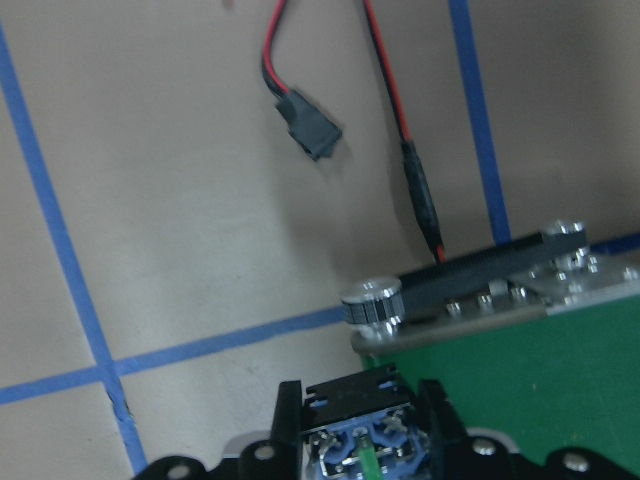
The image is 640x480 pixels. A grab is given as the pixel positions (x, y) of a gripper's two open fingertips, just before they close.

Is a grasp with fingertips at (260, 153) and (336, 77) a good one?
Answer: Yes

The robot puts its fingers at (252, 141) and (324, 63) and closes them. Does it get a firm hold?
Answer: Yes

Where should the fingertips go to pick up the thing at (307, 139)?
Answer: [[269, 145], [324, 86]]

